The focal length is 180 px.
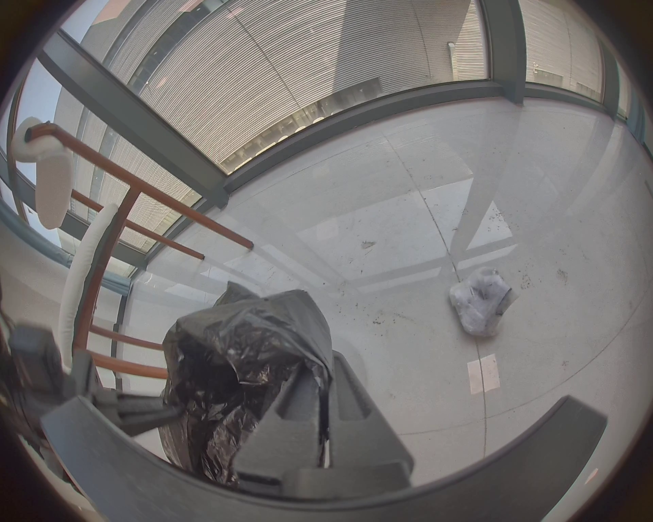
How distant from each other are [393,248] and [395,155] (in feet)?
1.010

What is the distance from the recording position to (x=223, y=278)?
0.586m

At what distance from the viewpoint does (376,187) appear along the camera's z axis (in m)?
0.442

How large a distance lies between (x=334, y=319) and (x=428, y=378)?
0.705ft

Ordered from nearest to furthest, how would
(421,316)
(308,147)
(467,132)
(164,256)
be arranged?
(421,316)
(467,132)
(308,147)
(164,256)

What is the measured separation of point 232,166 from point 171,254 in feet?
2.466

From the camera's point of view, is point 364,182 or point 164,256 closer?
point 364,182

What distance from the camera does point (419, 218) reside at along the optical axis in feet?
1.185

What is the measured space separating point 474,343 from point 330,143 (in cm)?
75.0

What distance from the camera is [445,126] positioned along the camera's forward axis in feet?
1.357

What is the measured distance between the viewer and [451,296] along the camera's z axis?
267 millimetres

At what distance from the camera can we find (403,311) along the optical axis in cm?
31.0

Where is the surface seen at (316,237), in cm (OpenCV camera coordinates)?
(-2.4, -6.5, 46.4)

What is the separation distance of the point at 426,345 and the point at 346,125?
748 mm

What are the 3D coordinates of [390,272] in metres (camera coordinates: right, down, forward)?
(0.133, 0.022, 0.349)

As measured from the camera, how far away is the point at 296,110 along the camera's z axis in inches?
22.34

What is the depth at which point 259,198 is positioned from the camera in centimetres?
67.1

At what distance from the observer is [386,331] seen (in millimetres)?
310

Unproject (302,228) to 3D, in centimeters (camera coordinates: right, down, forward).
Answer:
(-6.7, -9.8, 50.0)

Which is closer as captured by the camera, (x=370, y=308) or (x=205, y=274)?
(x=370, y=308)

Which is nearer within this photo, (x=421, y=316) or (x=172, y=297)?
(x=421, y=316)

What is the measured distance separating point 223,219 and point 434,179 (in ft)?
2.769

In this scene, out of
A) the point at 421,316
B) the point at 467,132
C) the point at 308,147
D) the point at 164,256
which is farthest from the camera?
the point at 164,256
